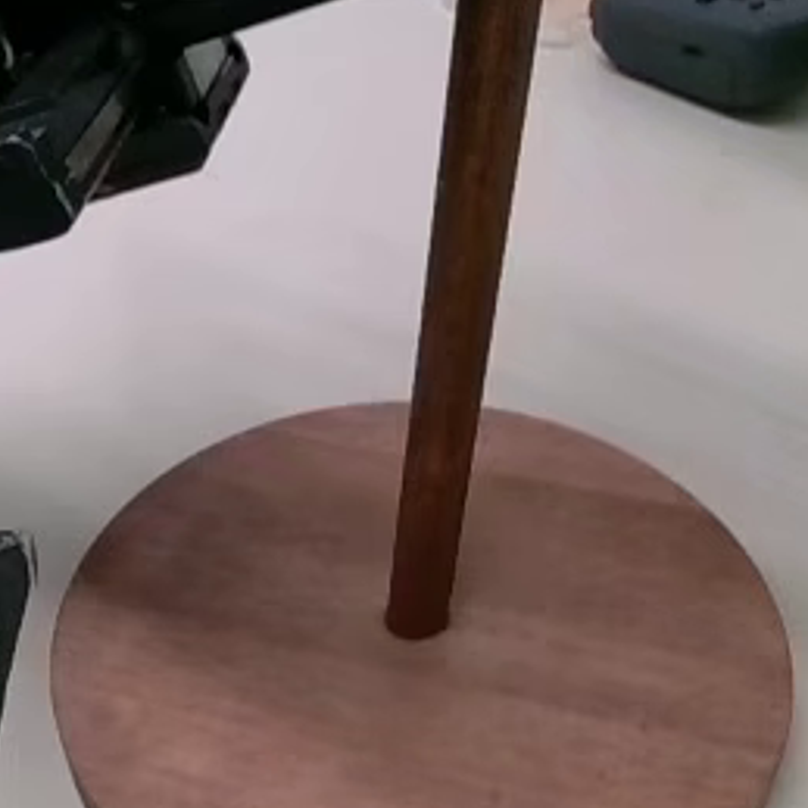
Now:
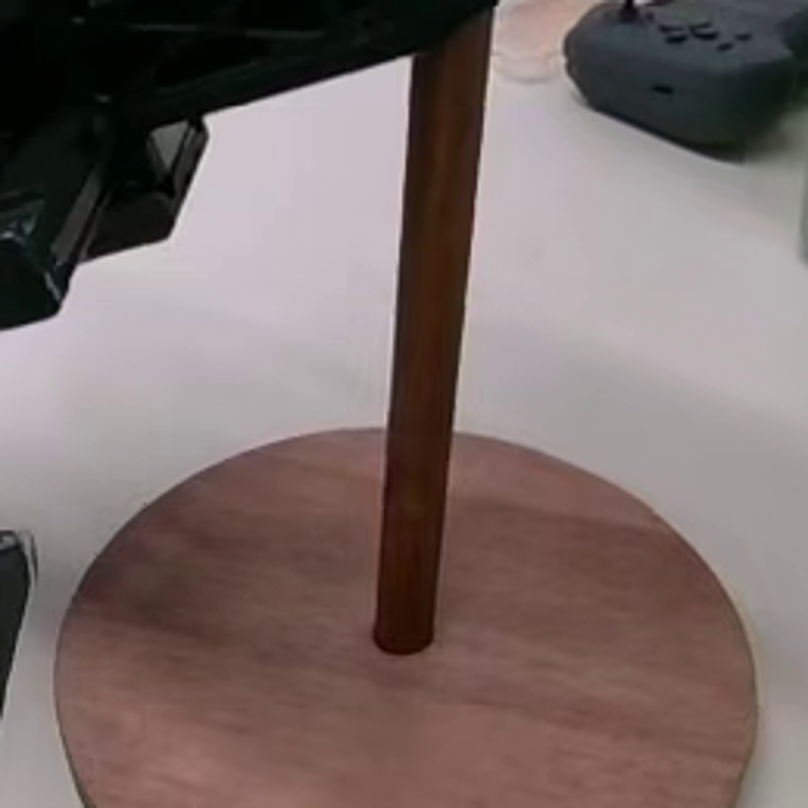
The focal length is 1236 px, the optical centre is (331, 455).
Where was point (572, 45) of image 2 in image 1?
[598, 7]
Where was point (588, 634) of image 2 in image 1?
[611, 617]
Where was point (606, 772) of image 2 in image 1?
[630, 762]
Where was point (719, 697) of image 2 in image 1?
[750, 682]
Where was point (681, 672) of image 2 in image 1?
[710, 656]
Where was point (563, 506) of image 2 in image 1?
[585, 483]
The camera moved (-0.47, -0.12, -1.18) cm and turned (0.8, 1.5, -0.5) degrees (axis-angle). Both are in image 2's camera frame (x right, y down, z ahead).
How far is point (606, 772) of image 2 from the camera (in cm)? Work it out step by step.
Same point in image 1: (630, 762)
Lens distortion: small
Corrected for the turn = (630, 762) rotated by (-0.8, -1.5, 0.5) degrees = (594, 781)
Parallax in x = 594 - 606 = -12 px
Pixels from centre = 594 - 331 = 263 px
Depth = (focal length × move right - pixels from centre × move ahead) / parallax = (1236 × (-0.47) - 263 × (-1.18)) / (-12) = (-580.92 - (-310.34)) / (-12) = -270.58 / (-12) = 22.5 cm
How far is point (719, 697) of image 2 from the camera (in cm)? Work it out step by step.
Same point in image 1: (750, 682)
Lens distortion: small
Corrected for the turn = (750, 682) rotated by (-0.8, -1.5, 0.5) degrees = (713, 701)
Parallax in x = 713 - 719 = -6 px, too small to triangulate
Depth ≈ 25.0 cm
